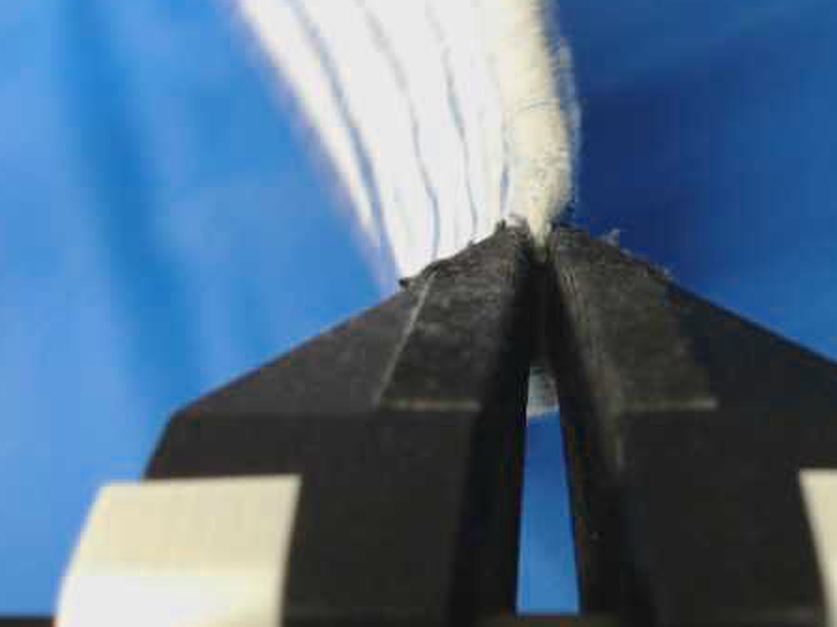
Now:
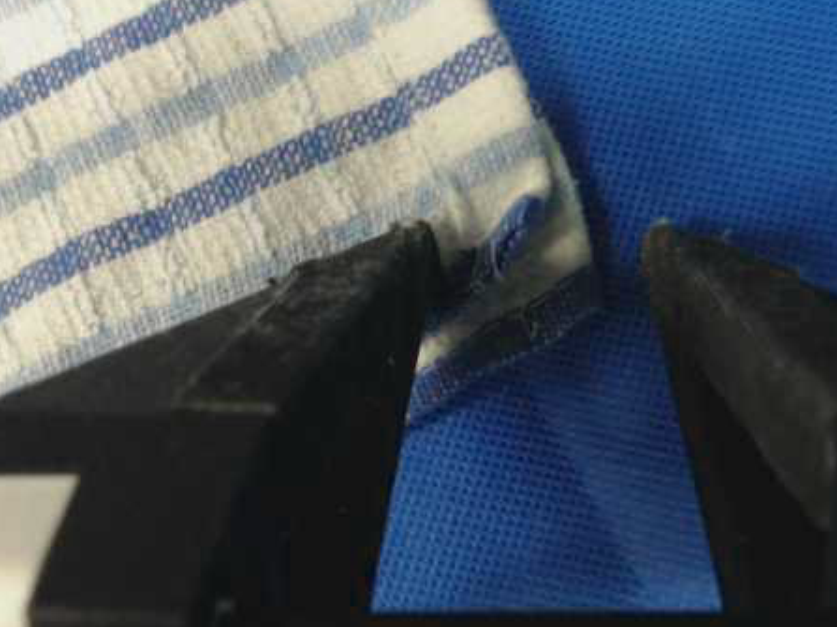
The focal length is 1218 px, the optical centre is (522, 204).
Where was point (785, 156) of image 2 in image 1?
out of view
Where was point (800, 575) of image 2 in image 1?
on the gripper
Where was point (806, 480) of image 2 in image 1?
on the gripper
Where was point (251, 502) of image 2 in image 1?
on the gripper
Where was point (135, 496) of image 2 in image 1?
on the gripper
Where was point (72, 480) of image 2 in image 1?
on the gripper
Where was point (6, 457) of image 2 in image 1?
on the gripper
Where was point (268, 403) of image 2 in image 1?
on the gripper
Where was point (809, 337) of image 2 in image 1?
on the gripper
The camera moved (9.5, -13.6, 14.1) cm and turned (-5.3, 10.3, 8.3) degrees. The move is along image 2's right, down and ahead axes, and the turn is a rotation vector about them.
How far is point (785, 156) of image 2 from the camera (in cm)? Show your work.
Match in image 1: out of view, so can't triangulate
Depth by eye ≈ 18.1 cm
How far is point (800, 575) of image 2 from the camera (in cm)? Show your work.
Match in image 1: it moves with the camera, so can't triangulate
Depth by eye ≈ 11.5 cm
